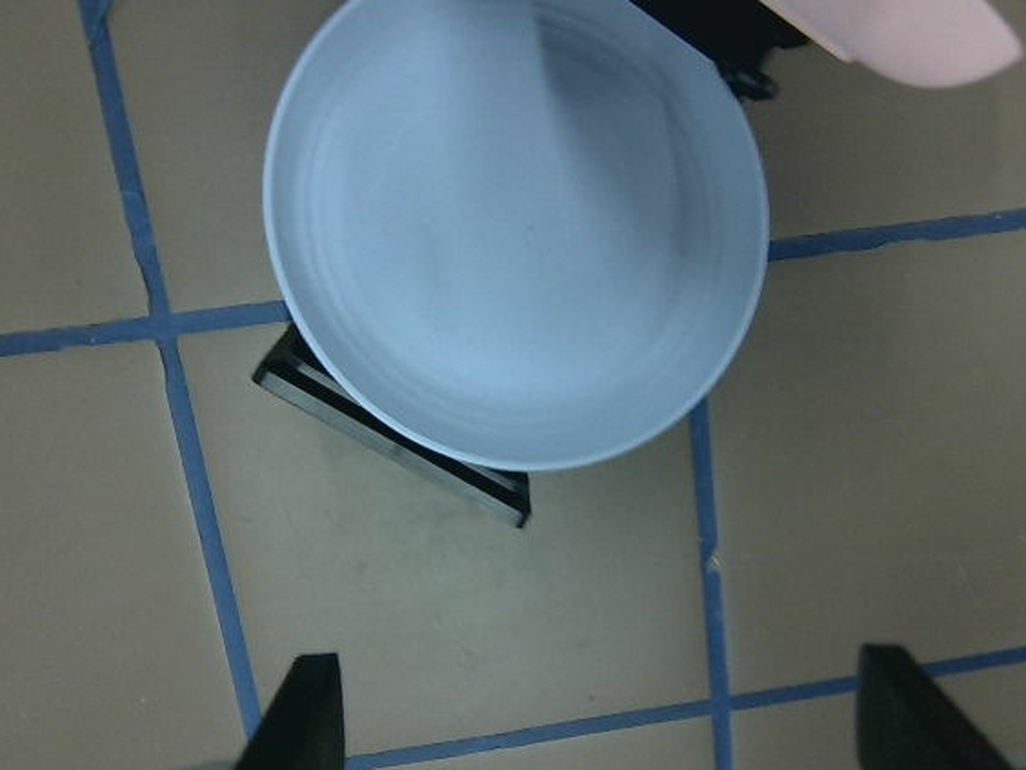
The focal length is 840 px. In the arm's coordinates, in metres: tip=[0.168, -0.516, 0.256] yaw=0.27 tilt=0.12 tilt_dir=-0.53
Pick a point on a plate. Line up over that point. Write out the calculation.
Plate: pixel (515, 213)
Going straight down, the gripper lands at: (519, 412)
Error right in the picture: about 0.003 m
Error up in the picture: about 0.081 m
Picture right, in the arm's axes = (cos(yaw), sin(yaw)) = (cos(0.27), sin(0.27)) = (0.964, 0.267)
Picture up, in the arm's axes = (-sin(yaw), cos(yaw)) = (-0.267, 0.964)
Move = error right * picture right + error up * picture up = 0.003 * (0.964, 0.267) + 0.081 * (-0.267, 0.964) = (-0.019, 0.079) m
New position = tip + move = (0.168, -0.516) + (-0.019, 0.079) = (0.149, -0.437) m
Length of the move = sqrt((-0.019)^2 + 0.079^2) = 0.081 m
Already lined up (within 0.02 m)? 0.081 >= 0.02, so no
